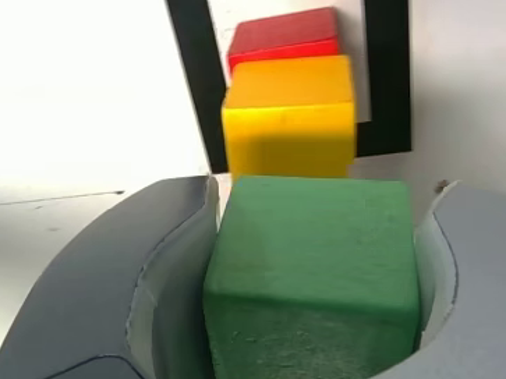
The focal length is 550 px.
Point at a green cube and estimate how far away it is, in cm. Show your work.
Location: (311, 280)
Opposite edges: (205, 289), (416, 277)
Size in the image = √((416 - 205)² + (289 - 277)²) = 211 px
Real size ≈ 4.0 cm
Distance from the camera = focal length × real size / size in the image = 550 × 4.0 / 211 = 10.4 cm
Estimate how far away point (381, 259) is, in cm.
10.6
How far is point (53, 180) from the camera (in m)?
0.294
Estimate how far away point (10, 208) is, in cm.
31.1
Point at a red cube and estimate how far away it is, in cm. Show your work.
Location: (308, 32)
Opposite edges: (229, 48), (336, 30)
Size in the image = √((336 - 229)² + (48 - 30)²) = 109 px
Real size ≈ 3.9 cm
Distance from the camera = focal length × real size / size in the image = 550 × 3.9 / 109 = 19.7 cm
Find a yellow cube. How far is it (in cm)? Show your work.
Location: (290, 120)
Opposite edges: (222, 117), (354, 116)
Size in the image = √((354 - 222)² + (117 - 116)²) = 132 px
Real size ≈ 4.0 cm
Distance from the camera = focal length × real size / size in the image = 550 × 4.0 / 132 = 16.7 cm
